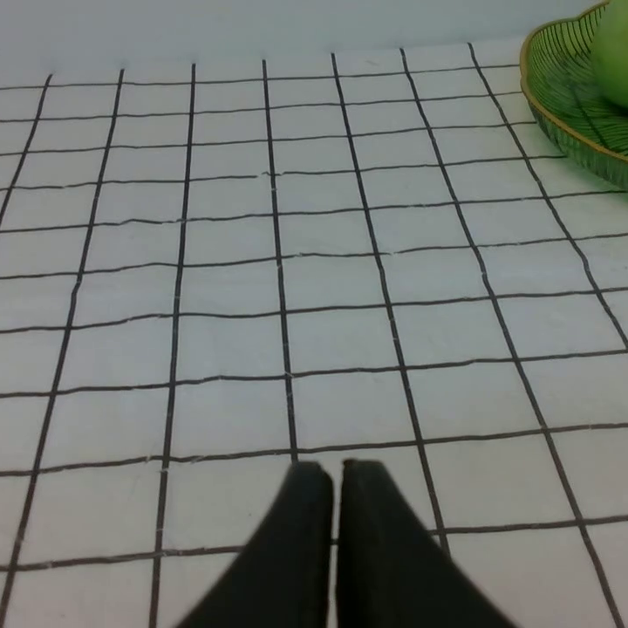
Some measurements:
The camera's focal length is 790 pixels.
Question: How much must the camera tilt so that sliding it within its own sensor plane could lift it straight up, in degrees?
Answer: approximately 42°

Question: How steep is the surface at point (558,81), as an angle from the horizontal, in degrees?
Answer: approximately 33°

